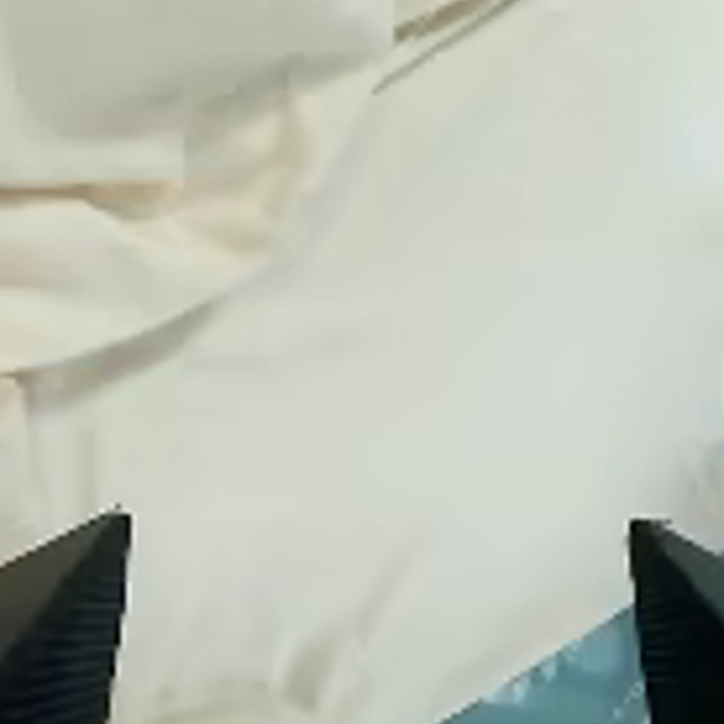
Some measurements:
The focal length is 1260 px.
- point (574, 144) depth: 464 millimeters
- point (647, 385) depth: 530 millimeters
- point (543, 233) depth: 461 millimeters
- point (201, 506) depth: 369 millimeters
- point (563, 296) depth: 476 millimeters
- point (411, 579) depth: 442 millimeters
